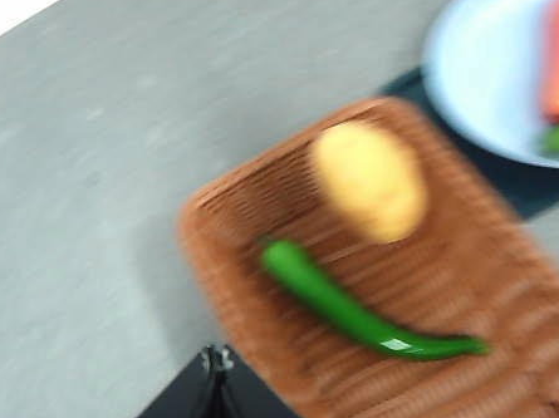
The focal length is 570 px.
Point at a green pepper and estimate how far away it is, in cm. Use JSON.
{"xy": [284, 260], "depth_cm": 41.7}
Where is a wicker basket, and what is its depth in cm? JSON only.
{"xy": [524, 408], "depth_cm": 35.9}
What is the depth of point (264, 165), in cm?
43.9
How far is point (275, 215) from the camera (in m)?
0.467
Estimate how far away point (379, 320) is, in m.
0.390
